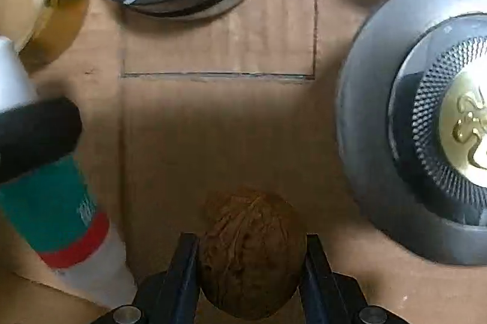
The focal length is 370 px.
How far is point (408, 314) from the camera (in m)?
0.13
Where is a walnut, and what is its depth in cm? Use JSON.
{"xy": [252, 245], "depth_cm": 10.3}
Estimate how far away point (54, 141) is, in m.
0.10
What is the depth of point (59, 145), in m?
0.10
